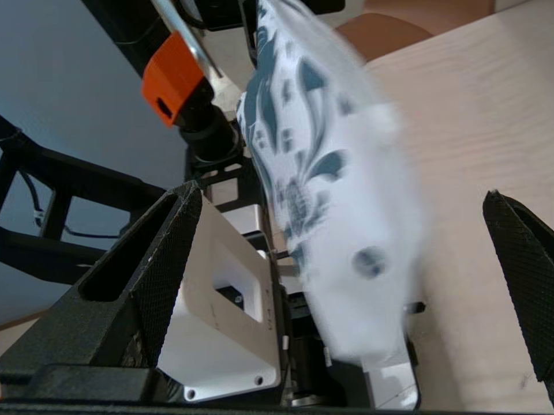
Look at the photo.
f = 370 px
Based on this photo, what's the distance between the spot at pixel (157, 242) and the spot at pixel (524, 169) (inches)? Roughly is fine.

About 14 in.

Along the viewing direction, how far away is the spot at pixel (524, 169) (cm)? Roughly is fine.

About 33 cm.

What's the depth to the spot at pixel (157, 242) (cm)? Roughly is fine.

About 9 cm.

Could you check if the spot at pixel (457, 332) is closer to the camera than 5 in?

No.

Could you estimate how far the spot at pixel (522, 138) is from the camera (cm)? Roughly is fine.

About 35 cm.

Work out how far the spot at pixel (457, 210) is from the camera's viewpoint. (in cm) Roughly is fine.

About 33 cm.

